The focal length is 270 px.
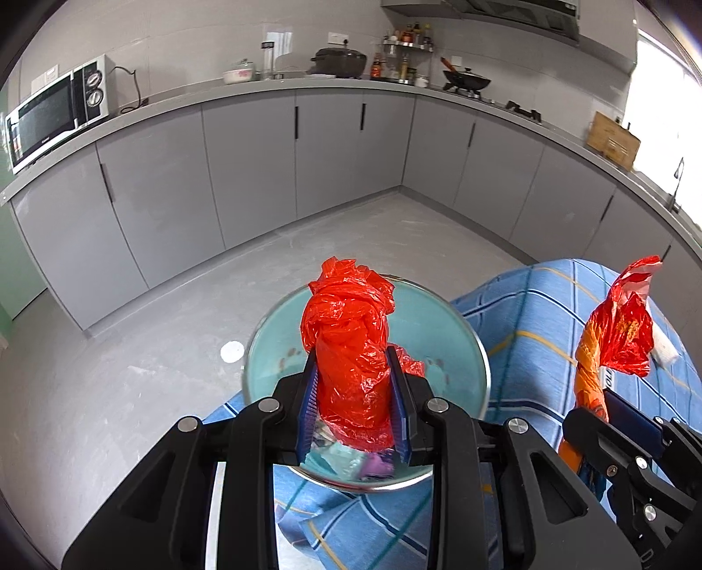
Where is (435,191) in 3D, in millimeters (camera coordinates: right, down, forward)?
(538, -622, 1595)

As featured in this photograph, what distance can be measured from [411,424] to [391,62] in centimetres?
234.6

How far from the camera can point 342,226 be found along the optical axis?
1474 millimetres

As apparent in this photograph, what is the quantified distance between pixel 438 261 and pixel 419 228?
298 millimetres

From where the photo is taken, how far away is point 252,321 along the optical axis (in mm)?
977

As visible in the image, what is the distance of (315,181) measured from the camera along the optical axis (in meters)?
1.252

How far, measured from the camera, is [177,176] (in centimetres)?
75.7

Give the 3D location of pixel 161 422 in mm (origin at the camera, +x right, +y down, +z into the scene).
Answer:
(-618, 434, 639)

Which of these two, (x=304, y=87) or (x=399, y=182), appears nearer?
(x=304, y=87)

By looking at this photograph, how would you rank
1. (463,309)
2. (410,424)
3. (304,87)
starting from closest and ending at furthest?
(410,424) → (463,309) → (304,87)

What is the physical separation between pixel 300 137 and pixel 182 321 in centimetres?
91.1

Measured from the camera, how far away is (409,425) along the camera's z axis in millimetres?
72

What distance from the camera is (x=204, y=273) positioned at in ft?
3.663

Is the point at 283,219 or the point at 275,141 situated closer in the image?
the point at 275,141

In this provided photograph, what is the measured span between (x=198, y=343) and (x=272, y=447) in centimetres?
99.0

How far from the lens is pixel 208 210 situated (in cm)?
93.9

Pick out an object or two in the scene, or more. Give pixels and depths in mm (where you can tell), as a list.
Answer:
- microwave (57, 114)
- wrapper (623, 333)
- round glass table (456, 347)
- crumpled red plastic bag (349, 333): 108 mm

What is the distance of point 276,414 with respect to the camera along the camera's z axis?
0.073m
